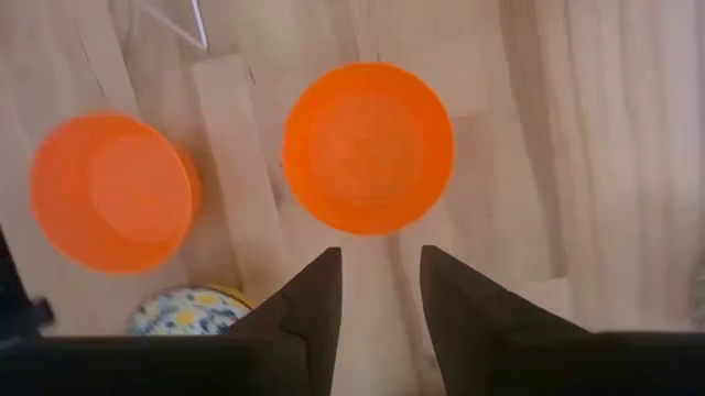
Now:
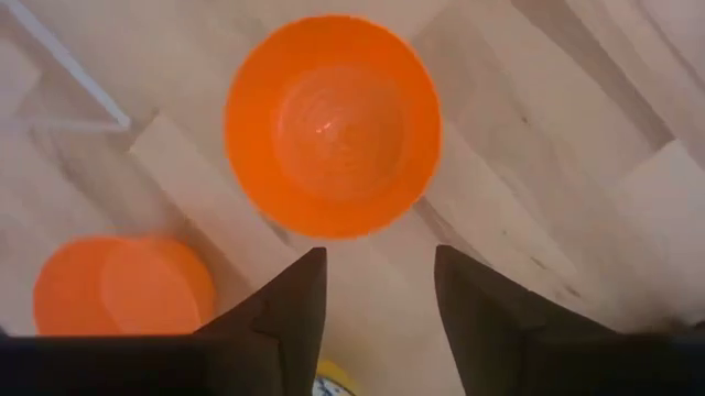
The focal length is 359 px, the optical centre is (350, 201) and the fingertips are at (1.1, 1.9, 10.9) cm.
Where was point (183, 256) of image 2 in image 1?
[193, 170]
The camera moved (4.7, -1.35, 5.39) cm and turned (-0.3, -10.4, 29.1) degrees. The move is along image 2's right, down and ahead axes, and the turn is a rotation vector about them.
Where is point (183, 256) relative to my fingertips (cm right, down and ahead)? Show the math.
Same point in image 1: (193, 170)
Lens distortion: small
With the camera's turn undone = (193, 170) rotated by (0.3, 10.4, -29.1) degrees = (267, 230)
Shift in x = 267 − 183 = 84 px
Pixels from centre = 267 − 350 = -83 px
Depth = (focal length × move right − pixels from centre × move ahead) / shift = (359 × 4.7 − (-83) × 5.39) / 84 = (1687.3 − (-447.37)) / 84 = 2134.67 / 84 = 25.4 cm
Right of the camera ≈ -12.0 cm
Down from the camera ≈ 4.0 cm
Offset = (right, down, depth) − fingertips = (-12.0, 4.0, 25.4) − (1.1, 1.9, 10.9) = (-13.1, 2.1, 14.5) cm
Between the fingers? no
